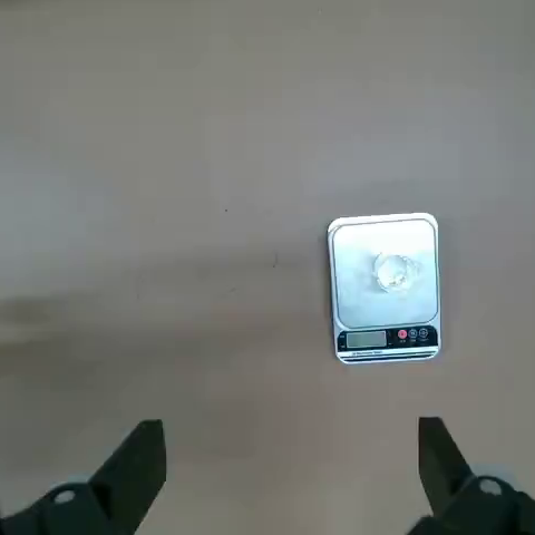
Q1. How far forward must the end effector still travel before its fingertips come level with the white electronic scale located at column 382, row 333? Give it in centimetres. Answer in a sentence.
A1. Along the gripper's pointing direction, the white electronic scale lies ahead of the fingertips by 42.8 cm.

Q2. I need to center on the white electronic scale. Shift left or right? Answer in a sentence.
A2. From the hand's current position, the white electronic scale is to the right.

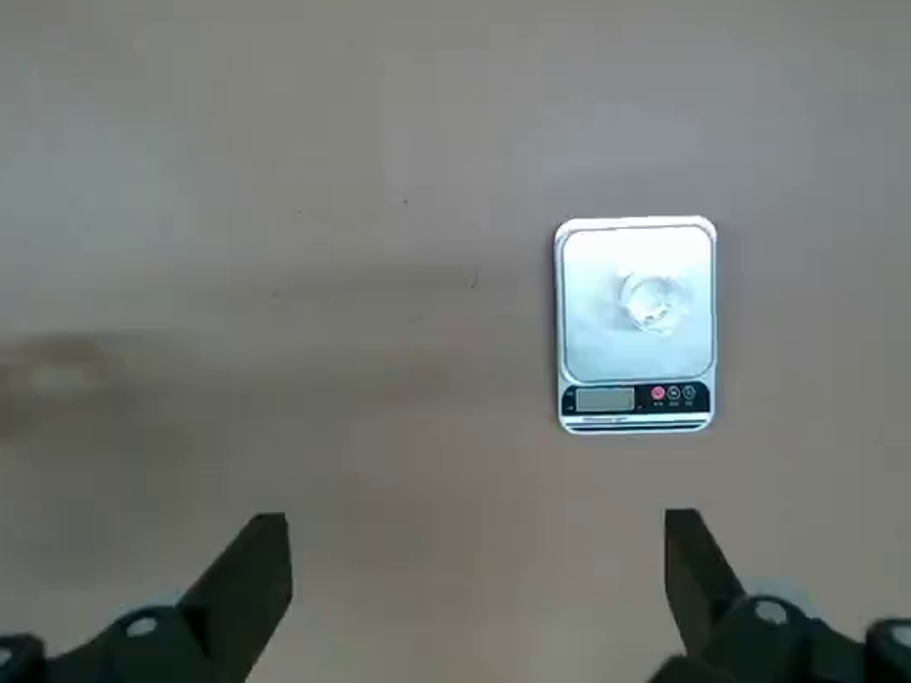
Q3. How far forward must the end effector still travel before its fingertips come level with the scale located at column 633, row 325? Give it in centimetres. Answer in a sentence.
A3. Along the gripper's pointing direction, the scale located at column 633, row 325 lies ahead of the fingertips by 42.2 cm.

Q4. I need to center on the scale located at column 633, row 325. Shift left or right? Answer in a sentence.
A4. From the hand's current position, the scale located at column 633, row 325 is to the right.

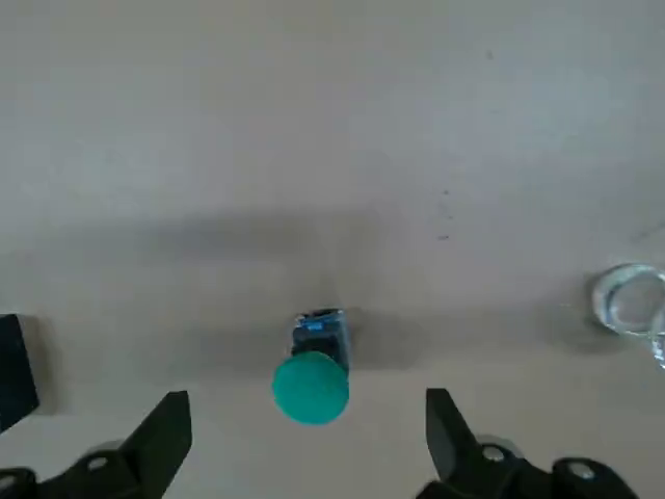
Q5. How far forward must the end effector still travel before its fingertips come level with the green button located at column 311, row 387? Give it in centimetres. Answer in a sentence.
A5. Along the gripper's pointing direction, the green button located at column 311, row 387 lies ahead of the fingertips by 4.5 cm.

